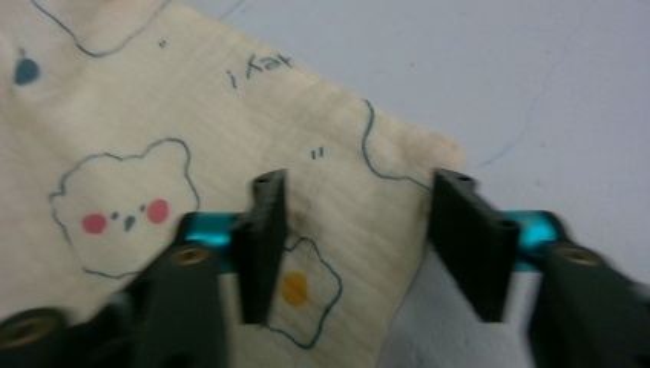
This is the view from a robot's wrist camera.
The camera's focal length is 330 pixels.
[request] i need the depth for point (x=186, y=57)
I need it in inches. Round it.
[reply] 6 in.
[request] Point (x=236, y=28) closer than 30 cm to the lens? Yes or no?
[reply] Yes.
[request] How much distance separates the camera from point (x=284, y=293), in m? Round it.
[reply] 0.09 m.
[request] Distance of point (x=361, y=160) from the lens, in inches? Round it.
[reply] 4 in.
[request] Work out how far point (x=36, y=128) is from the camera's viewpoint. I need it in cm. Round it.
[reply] 11 cm.
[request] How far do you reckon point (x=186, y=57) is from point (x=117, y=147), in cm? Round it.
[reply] 6 cm.
